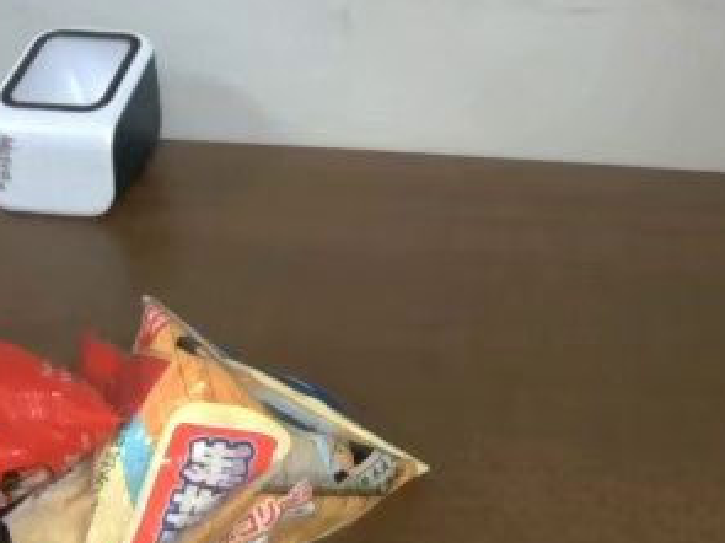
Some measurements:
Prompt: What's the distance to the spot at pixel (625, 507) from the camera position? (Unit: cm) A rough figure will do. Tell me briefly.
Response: Around 31 centimetres.

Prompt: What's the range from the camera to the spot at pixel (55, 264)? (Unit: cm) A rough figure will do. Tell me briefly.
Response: I'd say 47 centimetres.

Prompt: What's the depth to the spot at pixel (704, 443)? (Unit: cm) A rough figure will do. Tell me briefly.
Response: The spot at pixel (704, 443) sits about 34 centimetres away.

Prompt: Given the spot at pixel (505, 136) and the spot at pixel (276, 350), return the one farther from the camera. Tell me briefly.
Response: I'd go with the spot at pixel (505, 136).

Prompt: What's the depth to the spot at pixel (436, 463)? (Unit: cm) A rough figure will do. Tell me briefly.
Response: 34 centimetres.

